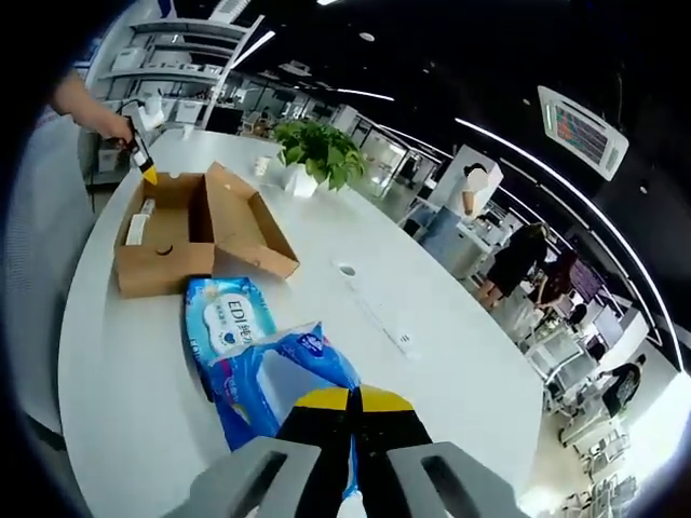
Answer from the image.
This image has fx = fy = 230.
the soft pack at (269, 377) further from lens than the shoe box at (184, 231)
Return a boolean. False
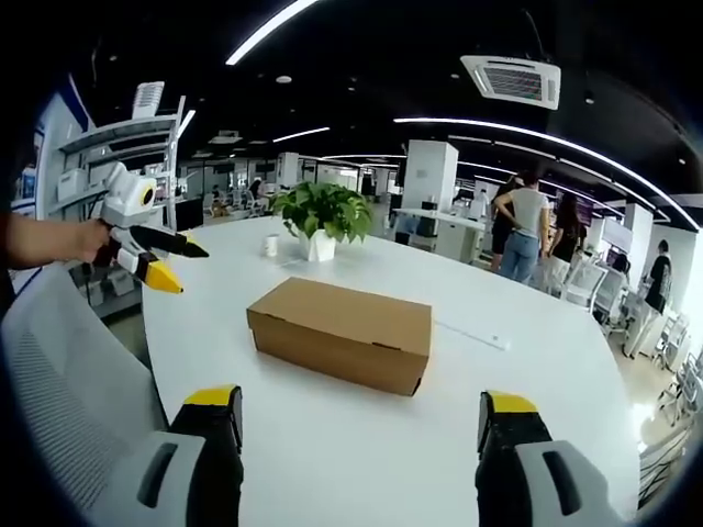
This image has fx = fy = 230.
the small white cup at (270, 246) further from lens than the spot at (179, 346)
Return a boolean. True
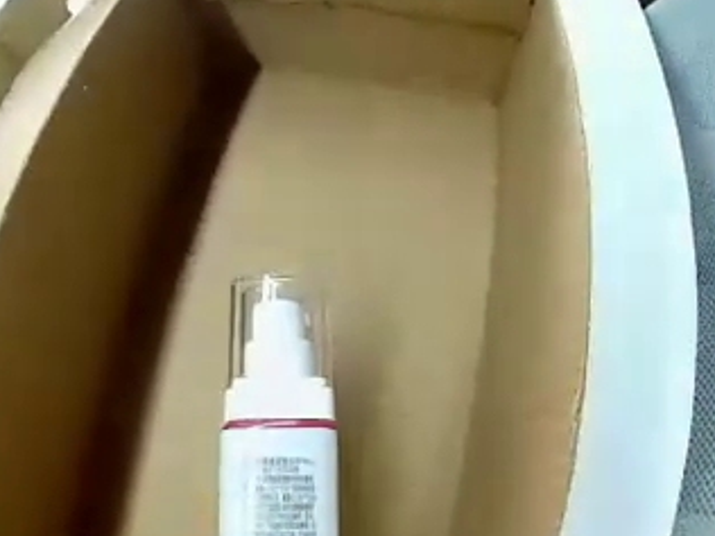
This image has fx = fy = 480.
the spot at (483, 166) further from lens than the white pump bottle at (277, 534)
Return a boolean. True
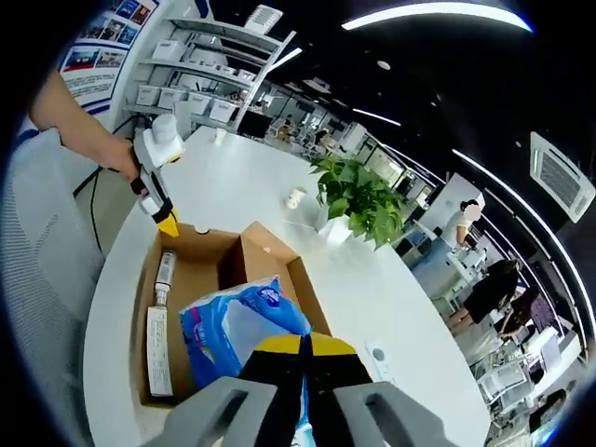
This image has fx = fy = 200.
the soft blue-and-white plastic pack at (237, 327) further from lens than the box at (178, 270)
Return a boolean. False
